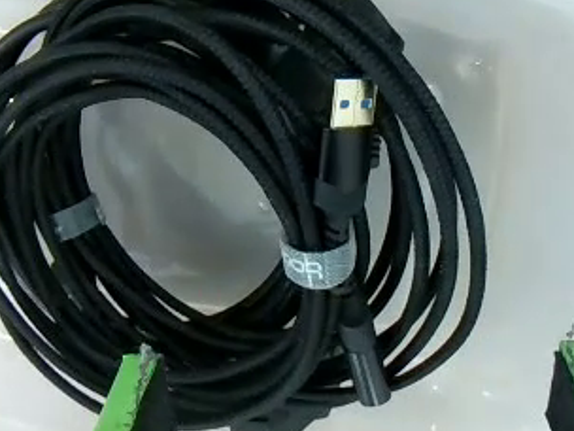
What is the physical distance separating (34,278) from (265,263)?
99mm

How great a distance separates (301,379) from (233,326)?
4.1 centimetres

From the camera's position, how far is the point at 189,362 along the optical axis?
9.83 inches

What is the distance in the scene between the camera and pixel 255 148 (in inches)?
7.72

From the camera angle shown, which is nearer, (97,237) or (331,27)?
(331,27)

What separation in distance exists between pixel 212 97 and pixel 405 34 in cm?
9.8

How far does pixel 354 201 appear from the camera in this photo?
7.58 inches

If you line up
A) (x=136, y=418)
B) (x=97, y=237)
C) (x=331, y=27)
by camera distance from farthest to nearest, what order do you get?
(x=97, y=237) > (x=331, y=27) > (x=136, y=418)

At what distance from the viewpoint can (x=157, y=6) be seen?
7.30 inches

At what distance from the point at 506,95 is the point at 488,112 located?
0.41 inches

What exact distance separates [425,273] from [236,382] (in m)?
0.079

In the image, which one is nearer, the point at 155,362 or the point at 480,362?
the point at 155,362

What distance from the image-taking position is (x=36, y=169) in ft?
0.757

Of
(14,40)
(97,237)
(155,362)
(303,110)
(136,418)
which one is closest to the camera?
(136,418)

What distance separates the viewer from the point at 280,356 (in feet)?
0.763

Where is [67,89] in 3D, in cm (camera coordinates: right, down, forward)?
(-7.0, -3.9, 20.8)

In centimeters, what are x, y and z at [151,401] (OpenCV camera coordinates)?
(-2.8, 3.8, 13.4)

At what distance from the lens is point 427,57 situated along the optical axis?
256mm

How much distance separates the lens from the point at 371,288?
0.226 m

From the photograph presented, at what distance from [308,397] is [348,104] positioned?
0.111m

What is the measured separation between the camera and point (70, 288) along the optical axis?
247mm

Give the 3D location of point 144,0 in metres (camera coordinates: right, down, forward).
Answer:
(-0.042, -0.061, 0.188)

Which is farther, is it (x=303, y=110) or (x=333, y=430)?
(x=333, y=430)
